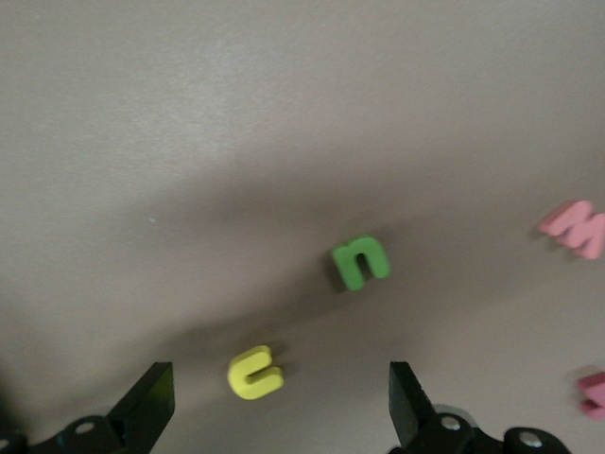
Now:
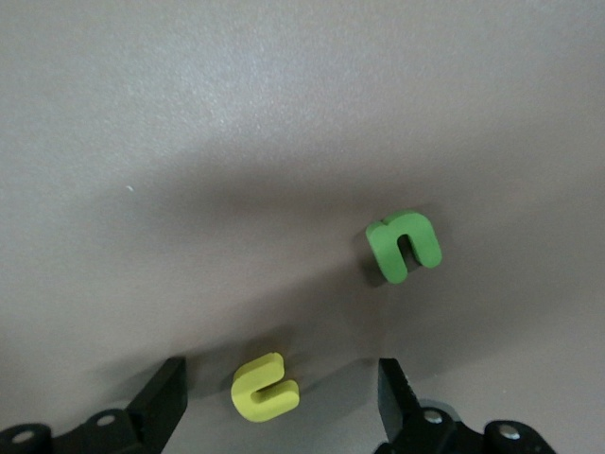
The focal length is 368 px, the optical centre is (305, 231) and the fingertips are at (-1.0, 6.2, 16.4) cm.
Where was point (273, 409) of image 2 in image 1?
[262, 389]
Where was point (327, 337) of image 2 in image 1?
[304, 332]
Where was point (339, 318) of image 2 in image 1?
[313, 317]
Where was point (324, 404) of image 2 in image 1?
[304, 385]
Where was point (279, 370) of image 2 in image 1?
[267, 359]
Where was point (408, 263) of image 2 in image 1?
[365, 274]
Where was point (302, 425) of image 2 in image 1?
[286, 402]
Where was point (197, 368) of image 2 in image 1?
[196, 352]
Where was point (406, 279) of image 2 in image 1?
[363, 287]
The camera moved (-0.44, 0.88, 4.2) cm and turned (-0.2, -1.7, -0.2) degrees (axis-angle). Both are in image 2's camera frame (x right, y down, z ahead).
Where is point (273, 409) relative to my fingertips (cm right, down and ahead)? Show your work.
Match in image 1: (262, 389)
Lens distortion: small
Corrected for the turn = (262, 389) rotated by (0.2, 1.7, 0.2) degrees = (273, 387)
Shift in y = 387 − 409 = -22 px
Pixels from centre = 387 − 231 = 156 px
Depth = (focal length × move down − pixels from centre × move ahead) ÷ shift = (368 × 0.88 − 156 × 4.2) ÷ (-22) = (323.84 − 655.2) ÷ (-22) = -331.36 ÷ (-22) = 15.1 cm
Right of the camera = (x − centre x) × depth ÷ focal length = (273 − 305) × 15.1 ÷ 368 = -1.3 cm
Down from the camera = (y − centre y) × depth ÷ focal length = (409 − 231) × 15.1 ÷ 368 = 7.3 cm
Offset = (right, down, depth) − fingertips = (-1.3, 7.3, 15.1) − (-1.0, 6.2, 16.4) = (-0.3, 1.1, -1.3) cm
Between the fingers? yes
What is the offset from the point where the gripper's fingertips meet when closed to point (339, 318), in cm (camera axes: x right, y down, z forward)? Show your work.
Match in image 1: (313, 317)
Lens distortion: small, but the point shifts too little to triangulate reliably
Depth by eye ≈ 14.7 cm
Right of the camera = (x − centre x) × depth ÷ focal length = (339 − 305) × 14.7 ÷ 368 = 1.4 cm
Down from the camera = (y − centre y) × depth ÷ focal length = (318 − 231) × 14.7 ÷ 368 = 3.5 cm
Offset = (right, down, depth) − fingertips = (1.4, 3.5, 14.7) − (-1.0, 6.2, 16.4) = (2.4, -2.7, -1.7) cm
Between the fingers? no
